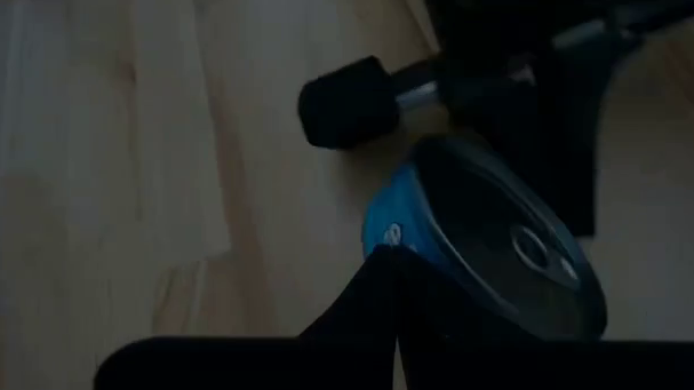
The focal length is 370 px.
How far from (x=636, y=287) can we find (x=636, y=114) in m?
0.091

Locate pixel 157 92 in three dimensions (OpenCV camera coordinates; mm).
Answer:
(-121, -66, 238)

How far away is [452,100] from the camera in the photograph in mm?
146

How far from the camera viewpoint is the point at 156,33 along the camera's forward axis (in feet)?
0.843

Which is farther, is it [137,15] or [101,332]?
[137,15]

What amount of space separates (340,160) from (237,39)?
0.117 meters

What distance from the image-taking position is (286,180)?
20.2cm

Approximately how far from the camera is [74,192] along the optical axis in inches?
8.57

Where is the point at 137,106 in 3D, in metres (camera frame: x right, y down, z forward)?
(-0.132, -0.055, 0.235)

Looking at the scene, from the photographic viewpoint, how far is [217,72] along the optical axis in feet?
0.776

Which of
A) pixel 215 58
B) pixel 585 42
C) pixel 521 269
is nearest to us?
pixel 521 269

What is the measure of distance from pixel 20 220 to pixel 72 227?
0.035m

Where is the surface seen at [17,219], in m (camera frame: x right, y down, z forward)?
(-0.190, 0.014, 0.216)

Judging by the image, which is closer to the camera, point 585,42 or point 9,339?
point 585,42

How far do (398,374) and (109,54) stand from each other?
272mm

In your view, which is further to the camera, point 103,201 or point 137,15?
point 137,15

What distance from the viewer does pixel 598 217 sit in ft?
0.566

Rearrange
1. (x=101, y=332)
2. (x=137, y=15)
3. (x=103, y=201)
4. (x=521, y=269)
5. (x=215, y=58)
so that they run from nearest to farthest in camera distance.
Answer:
(x=521, y=269), (x=101, y=332), (x=103, y=201), (x=215, y=58), (x=137, y=15)

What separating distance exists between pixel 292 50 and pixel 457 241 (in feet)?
0.584

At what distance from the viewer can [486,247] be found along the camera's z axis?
0.111 metres

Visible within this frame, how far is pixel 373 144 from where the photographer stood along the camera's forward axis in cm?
20.3

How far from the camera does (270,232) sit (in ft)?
0.630

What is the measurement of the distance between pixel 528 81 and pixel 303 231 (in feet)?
0.400
